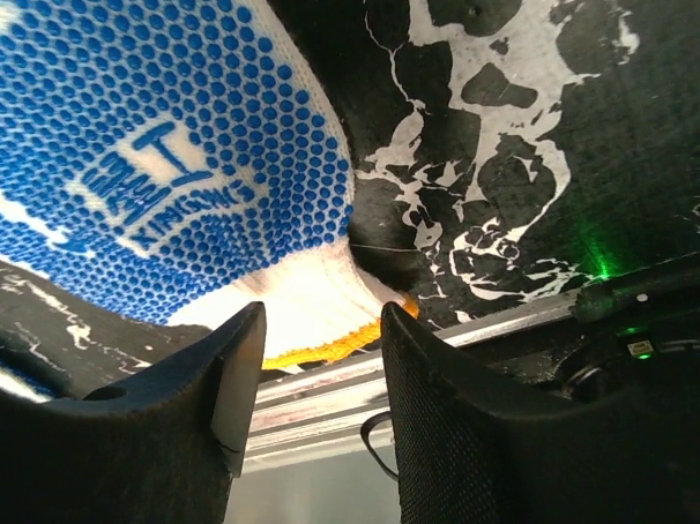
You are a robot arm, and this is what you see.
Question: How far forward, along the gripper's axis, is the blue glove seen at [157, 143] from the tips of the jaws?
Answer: 1.3 centimeters

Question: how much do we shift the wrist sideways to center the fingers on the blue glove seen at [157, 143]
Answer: 4.1 centimeters to the left

